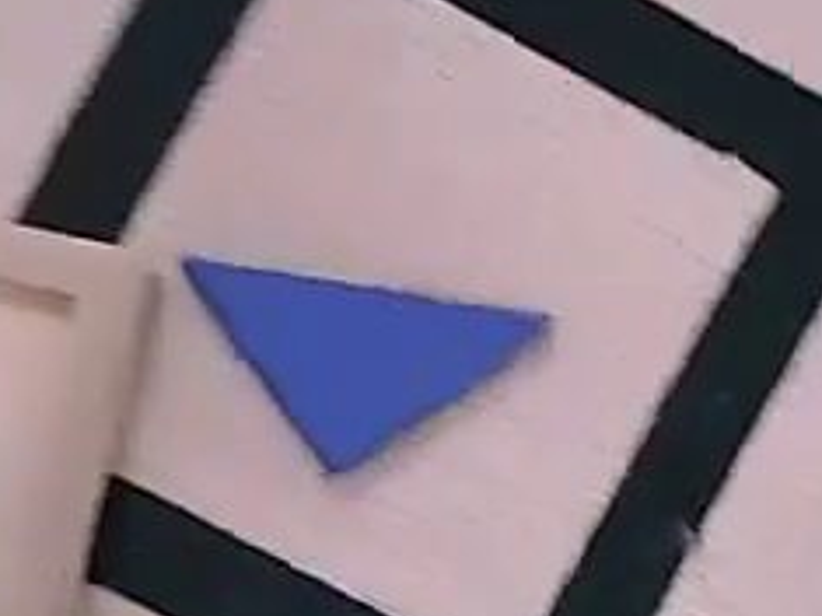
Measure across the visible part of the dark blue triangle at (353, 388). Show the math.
Actual size ~ 3.4 cm
Opposite edges: (339, 479), (369, 285)
Size in the image = sqrt((369 - 339)**2 + (479 - 285)**2) = 196 px
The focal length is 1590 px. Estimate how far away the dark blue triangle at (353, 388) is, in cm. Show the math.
Distance = focal length * actual size / size in the image = 1590 * 3.4 / 196 = 27.6 cm
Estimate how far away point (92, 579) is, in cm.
28.1
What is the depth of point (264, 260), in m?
0.282
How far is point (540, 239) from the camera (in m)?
0.288
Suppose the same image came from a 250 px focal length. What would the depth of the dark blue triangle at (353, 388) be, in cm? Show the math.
Distance = focal length * actual size / size in the image = 250 * 3.4 / 196 = 4.3 cm
